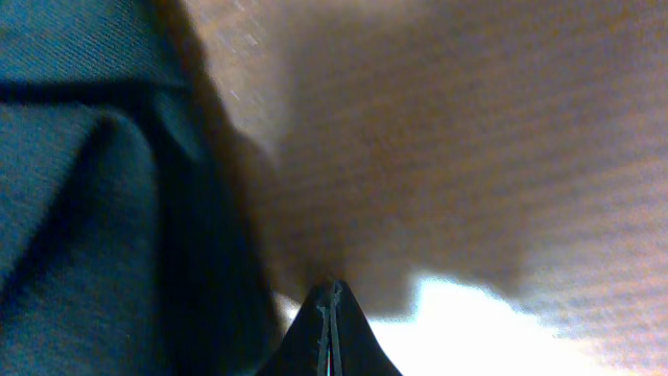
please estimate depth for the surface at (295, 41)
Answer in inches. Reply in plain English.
I'd estimate 3.2in.

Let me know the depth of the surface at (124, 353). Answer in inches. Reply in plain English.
The depth is 3.1in.

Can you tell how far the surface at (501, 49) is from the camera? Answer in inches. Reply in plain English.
Somewhere near 2.9in.

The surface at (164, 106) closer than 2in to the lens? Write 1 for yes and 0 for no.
0

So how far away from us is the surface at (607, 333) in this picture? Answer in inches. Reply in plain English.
Looks like 3.3in.

